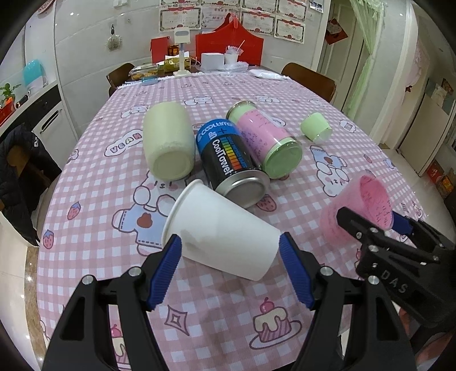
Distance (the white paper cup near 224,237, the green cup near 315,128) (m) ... 0.291
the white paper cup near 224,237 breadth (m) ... 0.057
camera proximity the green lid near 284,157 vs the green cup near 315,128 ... green lid
